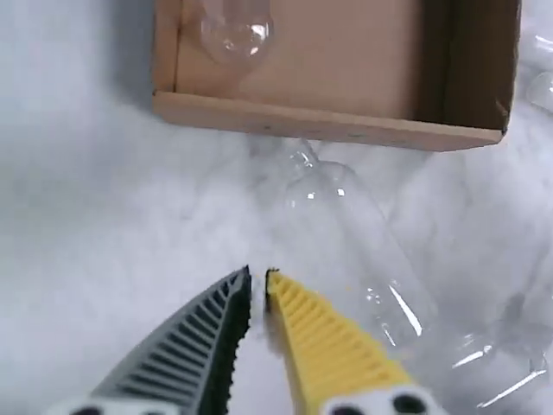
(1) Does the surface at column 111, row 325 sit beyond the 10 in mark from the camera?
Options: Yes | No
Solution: No
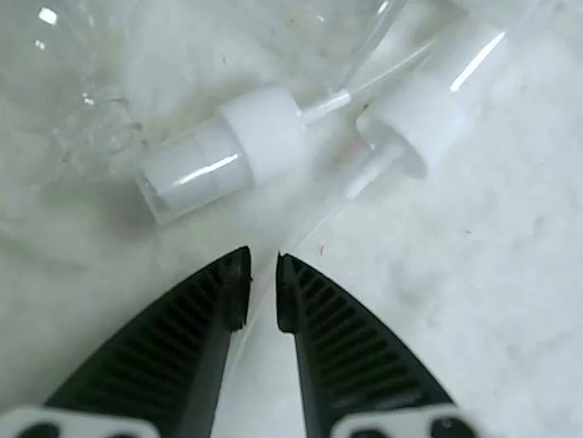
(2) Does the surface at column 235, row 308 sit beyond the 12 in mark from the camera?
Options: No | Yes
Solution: No
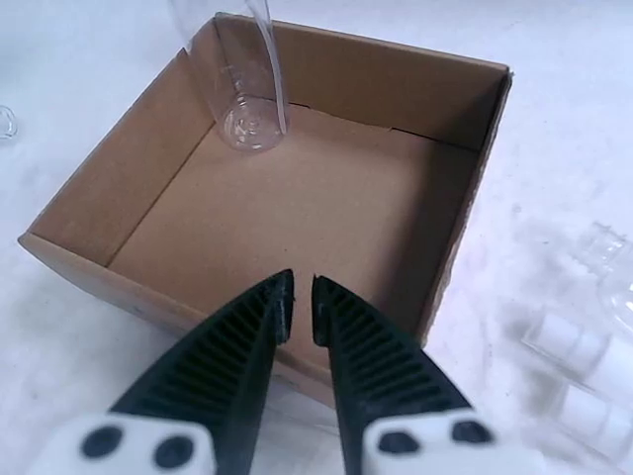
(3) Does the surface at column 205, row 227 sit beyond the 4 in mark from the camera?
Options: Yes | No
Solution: Yes
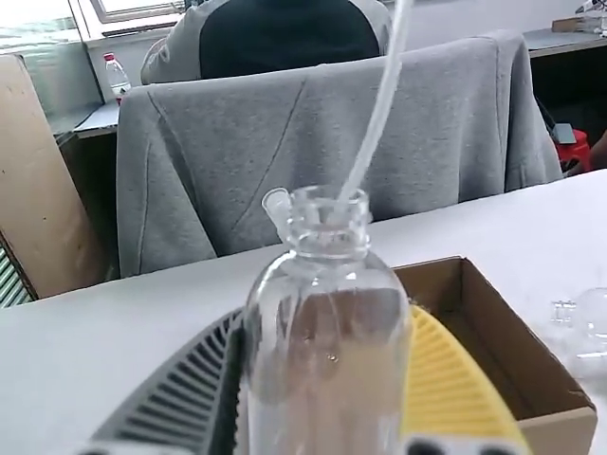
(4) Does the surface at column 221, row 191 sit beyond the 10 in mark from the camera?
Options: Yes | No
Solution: Yes
